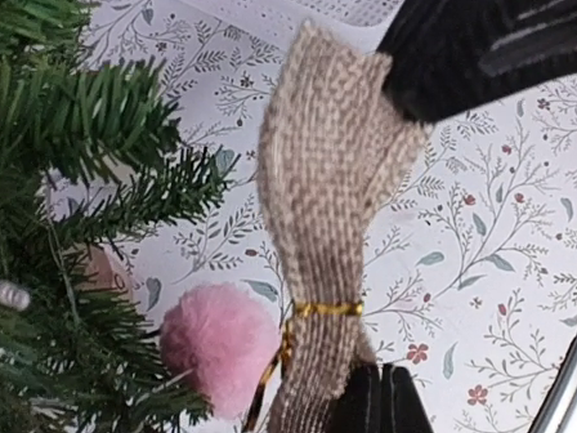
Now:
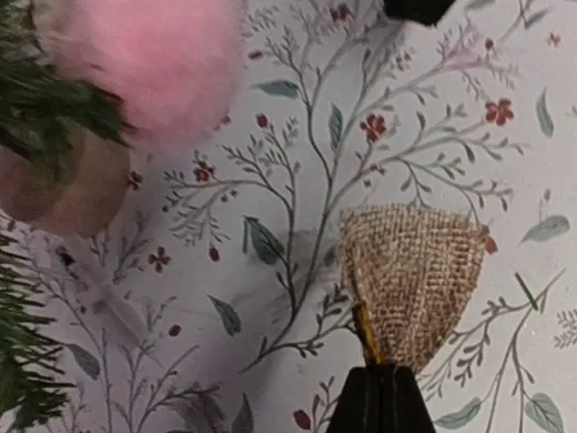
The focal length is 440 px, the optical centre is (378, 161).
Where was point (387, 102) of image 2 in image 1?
hidden
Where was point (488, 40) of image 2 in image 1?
[427, 294]
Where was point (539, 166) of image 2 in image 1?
[433, 398]
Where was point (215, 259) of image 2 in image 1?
hidden
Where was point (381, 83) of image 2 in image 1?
hidden
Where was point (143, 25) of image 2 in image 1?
[235, 374]
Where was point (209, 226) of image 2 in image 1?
hidden
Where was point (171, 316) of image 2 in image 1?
hidden
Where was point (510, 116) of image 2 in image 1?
[424, 358]
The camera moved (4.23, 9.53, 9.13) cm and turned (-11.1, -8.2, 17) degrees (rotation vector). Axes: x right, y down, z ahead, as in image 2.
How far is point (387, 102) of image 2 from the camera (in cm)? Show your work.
Same point in image 1: hidden, so can't triangulate
Estimated depth ≈ 25.5 cm
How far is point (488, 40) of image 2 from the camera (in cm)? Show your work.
Same point in image 1: (427, 294)
Lens distortion: too large to triangulate
Estimated depth ≈ 26.7 cm
